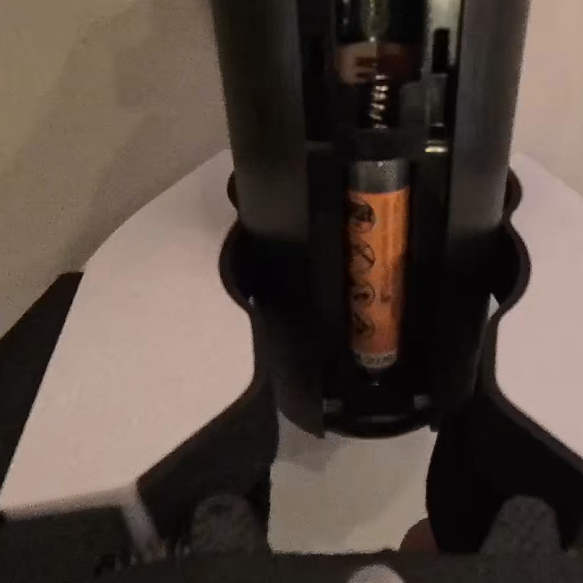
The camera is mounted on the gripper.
**Question:** Who's farther from the camera here, point 95,24 or point 452,370? Format: JSON
**Answer:** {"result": "point 95,24"}

**Question:** Find the distance between point 246,187 and the camera. Give it in centimetres. Format: JSON
**Answer:** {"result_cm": 8.8}

**Question:** ok so point 534,135 and point 532,196, which one is further away from the camera in this shot
Format: JSON
**Answer:** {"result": "point 534,135"}

**Question:** Estimate how far from the lens point 305,236 is. Give it in centimetres. Format: JSON
**Answer:** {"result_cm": 8.9}

**Question:** How far away from the viewer does point 250,95 sit in centimetres? Format: JSON
**Answer:** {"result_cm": 7.7}

**Question:** How far does point 246,187 sit from point 532,196 in centimetres? Format: JSON
**Answer:** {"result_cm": 5.4}

